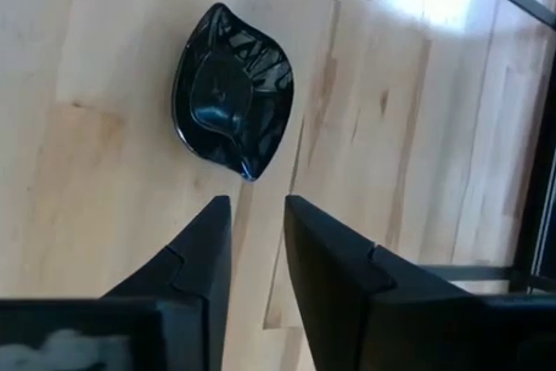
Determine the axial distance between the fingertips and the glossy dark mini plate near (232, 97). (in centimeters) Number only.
15.0
